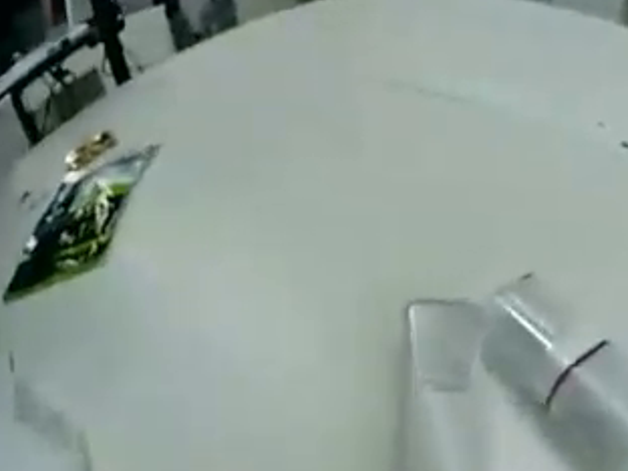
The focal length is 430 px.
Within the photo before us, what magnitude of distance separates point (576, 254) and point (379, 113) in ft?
0.64

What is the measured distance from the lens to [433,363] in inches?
5.00

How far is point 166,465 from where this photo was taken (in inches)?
5.85

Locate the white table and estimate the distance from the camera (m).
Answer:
[294, 151], 0.301 m

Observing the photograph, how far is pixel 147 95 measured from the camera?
0.53 metres

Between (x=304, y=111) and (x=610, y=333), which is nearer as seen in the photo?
(x=610, y=333)

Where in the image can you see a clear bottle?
(612, 421)

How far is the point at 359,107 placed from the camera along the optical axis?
0.34 metres

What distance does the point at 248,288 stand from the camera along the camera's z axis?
209 millimetres

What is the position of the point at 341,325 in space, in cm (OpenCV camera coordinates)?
(1.2, 3.9, 18.0)

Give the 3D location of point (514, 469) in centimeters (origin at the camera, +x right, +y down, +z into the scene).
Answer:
(6.7, 7.9, 11.7)

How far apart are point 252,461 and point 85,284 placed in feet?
0.58

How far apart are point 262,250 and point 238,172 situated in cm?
9.1

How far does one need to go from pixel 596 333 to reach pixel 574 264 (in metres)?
0.07

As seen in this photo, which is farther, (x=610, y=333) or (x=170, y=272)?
(x=170, y=272)

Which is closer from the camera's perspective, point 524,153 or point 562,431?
point 562,431

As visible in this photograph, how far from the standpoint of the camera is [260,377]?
16.9 cm

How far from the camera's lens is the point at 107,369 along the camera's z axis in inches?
7.66

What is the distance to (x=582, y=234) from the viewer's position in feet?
0.64
